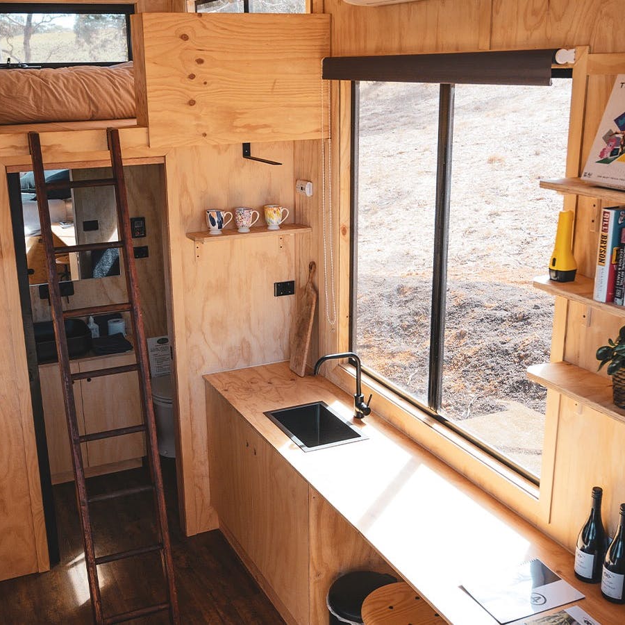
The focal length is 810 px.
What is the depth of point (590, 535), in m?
2.447
